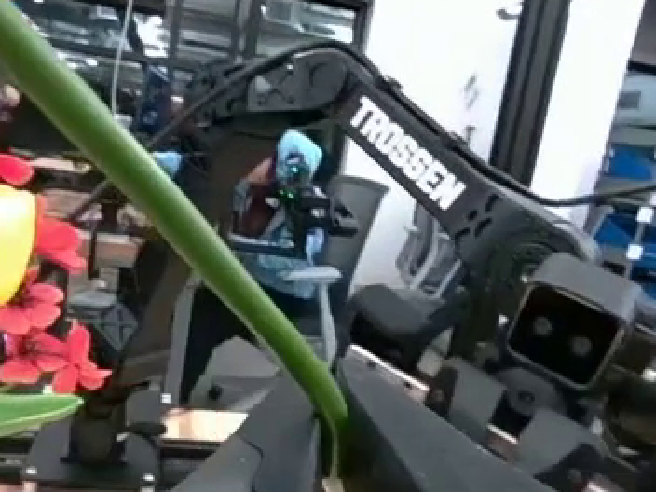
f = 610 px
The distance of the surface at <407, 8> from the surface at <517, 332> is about 439.5cm.
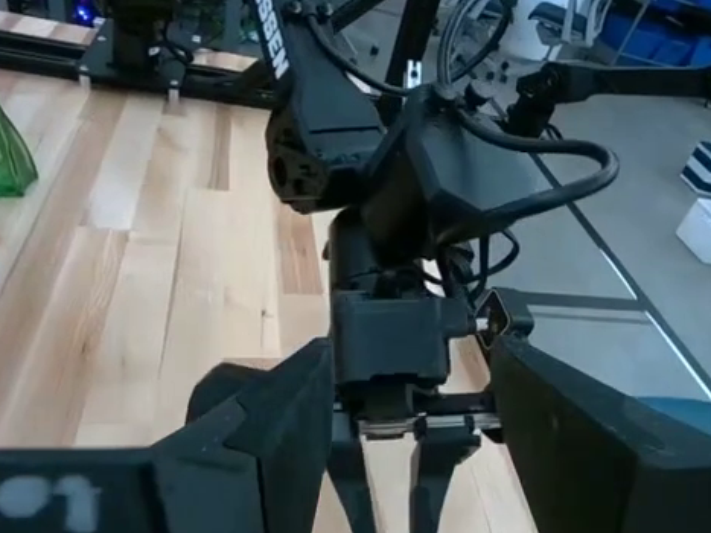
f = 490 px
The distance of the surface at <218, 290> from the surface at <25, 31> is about 55.5cm.
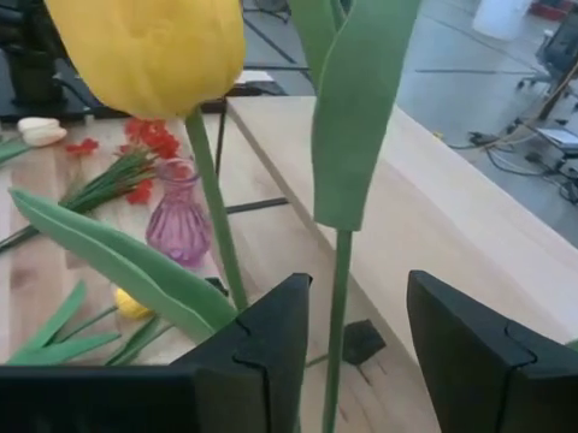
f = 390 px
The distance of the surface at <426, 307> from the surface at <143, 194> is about 43.1cm.
